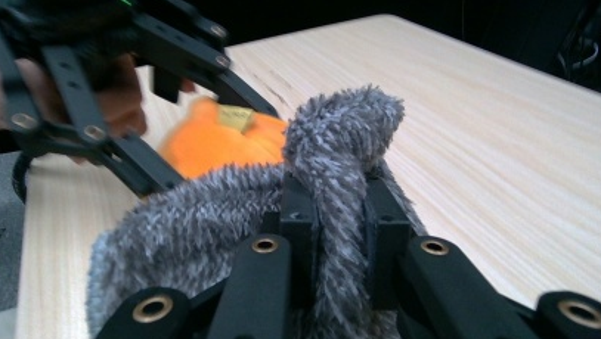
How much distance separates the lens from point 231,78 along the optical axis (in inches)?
6.54

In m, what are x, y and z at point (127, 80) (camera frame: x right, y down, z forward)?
(-0.103, -0.053, 0.190)

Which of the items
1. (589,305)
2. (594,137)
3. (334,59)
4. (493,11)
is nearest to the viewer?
(589,305)

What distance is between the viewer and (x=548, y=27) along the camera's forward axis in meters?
1.280

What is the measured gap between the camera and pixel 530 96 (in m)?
0.393

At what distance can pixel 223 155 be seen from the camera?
0.416ft

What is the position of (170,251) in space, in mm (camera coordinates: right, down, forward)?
(-33, 21, 82)

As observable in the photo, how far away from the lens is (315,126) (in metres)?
0.088

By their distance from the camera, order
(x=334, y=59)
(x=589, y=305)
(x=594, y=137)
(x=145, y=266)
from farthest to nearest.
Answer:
1. (x=334, y=59)
2. (x=594, y=137)
3. (x=145, y=266)
4. (x=589, y=305)

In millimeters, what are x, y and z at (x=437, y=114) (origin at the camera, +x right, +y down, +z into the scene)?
(155, -63, 364)

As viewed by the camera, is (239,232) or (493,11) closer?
(239,232)

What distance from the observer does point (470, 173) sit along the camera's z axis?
0.289m

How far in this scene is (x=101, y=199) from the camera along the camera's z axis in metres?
0.269

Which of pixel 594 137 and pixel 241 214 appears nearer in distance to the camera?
pixel 241 214

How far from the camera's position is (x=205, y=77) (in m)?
0.169

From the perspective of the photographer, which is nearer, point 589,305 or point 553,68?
point 589,305

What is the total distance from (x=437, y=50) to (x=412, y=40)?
52mm

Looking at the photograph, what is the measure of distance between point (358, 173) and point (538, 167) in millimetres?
292

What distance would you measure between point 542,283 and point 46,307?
31.8 cm

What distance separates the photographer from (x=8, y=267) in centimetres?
101.9

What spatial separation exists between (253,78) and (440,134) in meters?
0.249

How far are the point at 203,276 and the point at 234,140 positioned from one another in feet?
0.202
